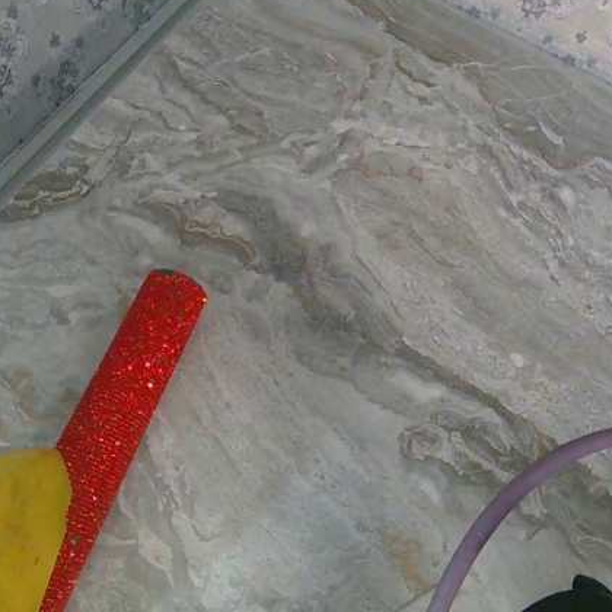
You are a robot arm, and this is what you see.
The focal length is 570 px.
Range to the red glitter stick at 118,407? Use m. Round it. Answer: Roughly 0.29 m from the viewpoint.
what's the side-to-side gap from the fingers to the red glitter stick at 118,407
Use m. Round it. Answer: I'd say 0.12 m to the left.
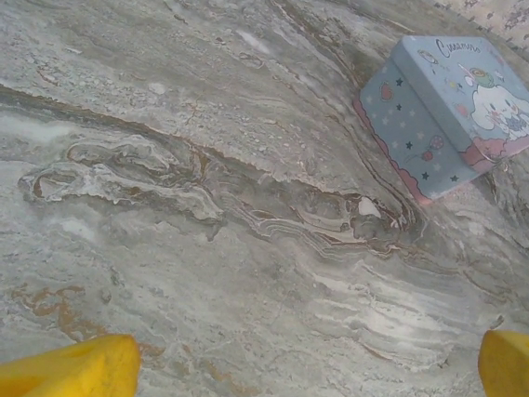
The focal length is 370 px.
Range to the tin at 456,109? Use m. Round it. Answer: Roughly 0.28 m from the viewpoint.
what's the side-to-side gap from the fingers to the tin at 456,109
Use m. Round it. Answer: I'd say 0.12 m to the right.
